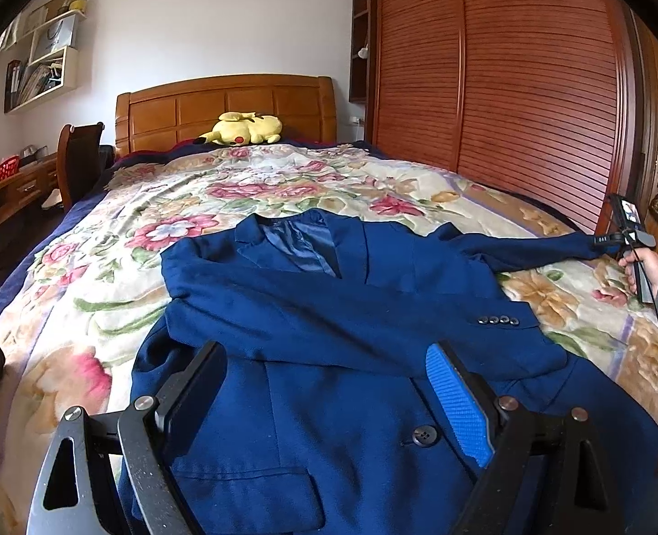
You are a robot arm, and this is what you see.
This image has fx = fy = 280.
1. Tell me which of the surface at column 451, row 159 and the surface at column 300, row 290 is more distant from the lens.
The surface at column 451, row 159
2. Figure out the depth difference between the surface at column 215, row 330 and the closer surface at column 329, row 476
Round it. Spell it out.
Ten centimetres
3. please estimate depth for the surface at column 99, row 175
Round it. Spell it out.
Ninety-nine centimetres
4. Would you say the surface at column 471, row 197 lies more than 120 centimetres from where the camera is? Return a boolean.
False
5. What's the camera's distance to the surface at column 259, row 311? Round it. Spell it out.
Twenty-six centimetres
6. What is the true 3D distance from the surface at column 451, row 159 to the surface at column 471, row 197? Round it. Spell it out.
Forty-seven centimetres
